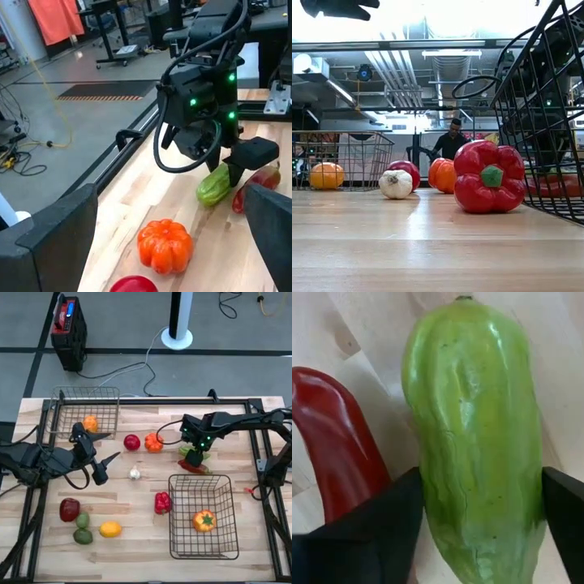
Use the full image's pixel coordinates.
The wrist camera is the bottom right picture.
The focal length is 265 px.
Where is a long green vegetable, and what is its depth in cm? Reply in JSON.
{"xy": [472, 413], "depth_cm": 8.2}
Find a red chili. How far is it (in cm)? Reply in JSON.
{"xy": [327, 446], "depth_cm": 9.9}
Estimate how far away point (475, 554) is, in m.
0.094
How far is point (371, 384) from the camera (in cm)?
12.5
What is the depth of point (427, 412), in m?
0.085
